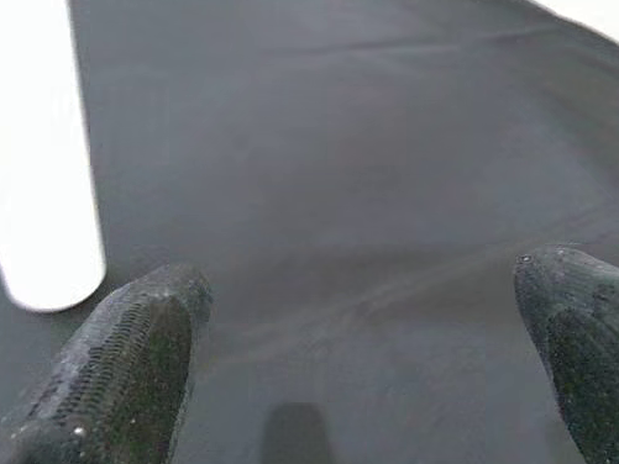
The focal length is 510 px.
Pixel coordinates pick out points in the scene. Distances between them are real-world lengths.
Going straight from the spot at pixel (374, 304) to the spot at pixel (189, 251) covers 8 cm.
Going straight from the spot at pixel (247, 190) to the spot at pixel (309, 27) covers 23 cm.
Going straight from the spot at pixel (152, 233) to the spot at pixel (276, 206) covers 6 cm.
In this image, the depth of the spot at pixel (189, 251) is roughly 21 cm.
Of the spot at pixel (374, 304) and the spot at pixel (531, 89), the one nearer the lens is the spot at pixel (374, 304).
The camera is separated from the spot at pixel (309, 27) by 42 cm.
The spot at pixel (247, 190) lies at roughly 24 cm from the camera.
